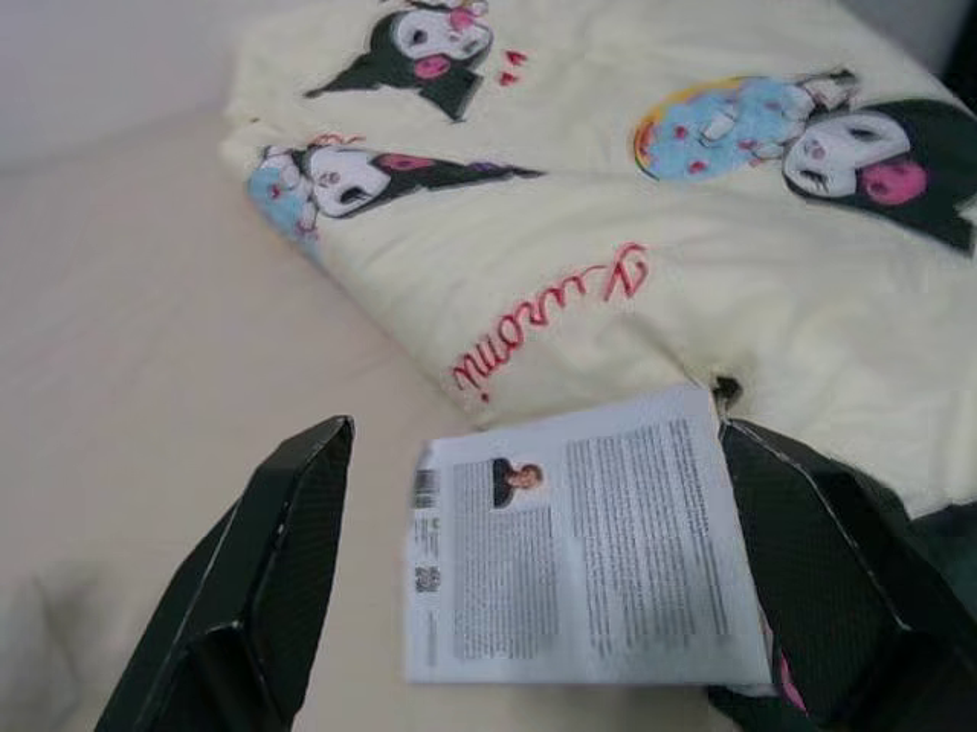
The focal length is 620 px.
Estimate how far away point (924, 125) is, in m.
0.454
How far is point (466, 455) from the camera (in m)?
0.395
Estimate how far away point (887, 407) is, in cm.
27.2
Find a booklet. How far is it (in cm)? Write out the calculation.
Position in the image: (577, 552)
Edges: (587, 410), (587, 682)
Size in pixels = 682 − 410 = 272 px
Physical size ≈ 14.1 cm
Depth = focal length × physical size / size in pixels = 620 × 14.1 / 272 = 32.1 cm
